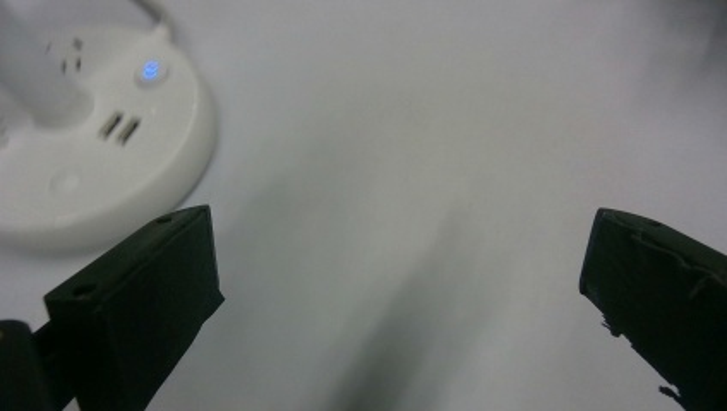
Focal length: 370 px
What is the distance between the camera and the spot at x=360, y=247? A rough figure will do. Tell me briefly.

18 centimeters.

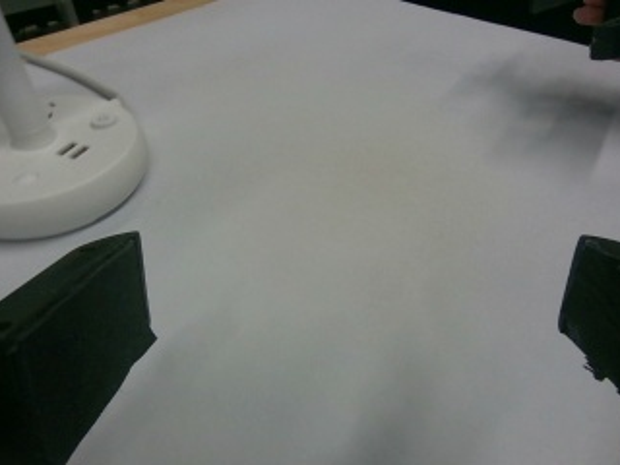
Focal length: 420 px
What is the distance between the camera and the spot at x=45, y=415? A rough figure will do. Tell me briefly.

6 centimeters.

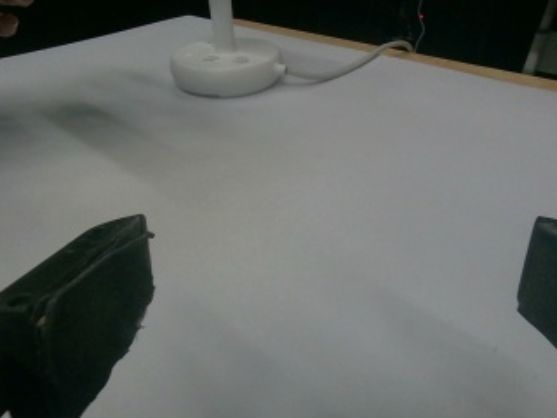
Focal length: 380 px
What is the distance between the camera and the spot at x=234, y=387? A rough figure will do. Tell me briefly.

15 centimeters.

